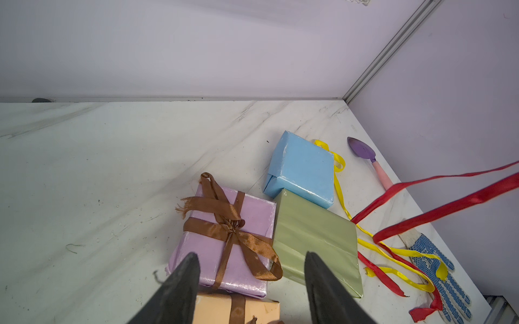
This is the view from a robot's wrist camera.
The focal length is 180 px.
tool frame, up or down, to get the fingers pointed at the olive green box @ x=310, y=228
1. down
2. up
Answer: 1
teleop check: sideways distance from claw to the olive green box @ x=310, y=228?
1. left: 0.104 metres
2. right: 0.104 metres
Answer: 2
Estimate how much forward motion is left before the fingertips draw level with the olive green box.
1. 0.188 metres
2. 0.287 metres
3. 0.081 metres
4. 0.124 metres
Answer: 1
